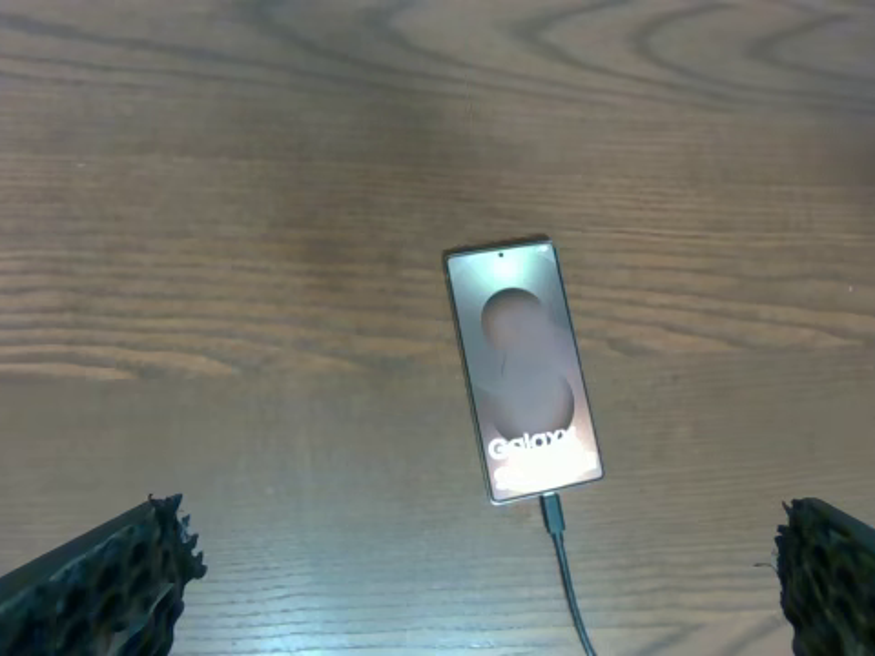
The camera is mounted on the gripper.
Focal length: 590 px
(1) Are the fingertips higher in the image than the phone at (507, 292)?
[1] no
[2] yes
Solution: [1] no
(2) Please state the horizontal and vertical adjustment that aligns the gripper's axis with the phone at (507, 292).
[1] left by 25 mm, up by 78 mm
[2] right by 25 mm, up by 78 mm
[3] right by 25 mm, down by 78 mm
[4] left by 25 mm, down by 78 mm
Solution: [3] right by 25 mm, down by 78 mm
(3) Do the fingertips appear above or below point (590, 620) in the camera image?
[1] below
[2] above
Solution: [2] above
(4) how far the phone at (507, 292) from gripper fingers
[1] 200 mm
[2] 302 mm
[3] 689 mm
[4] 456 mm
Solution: [2] 302 mm
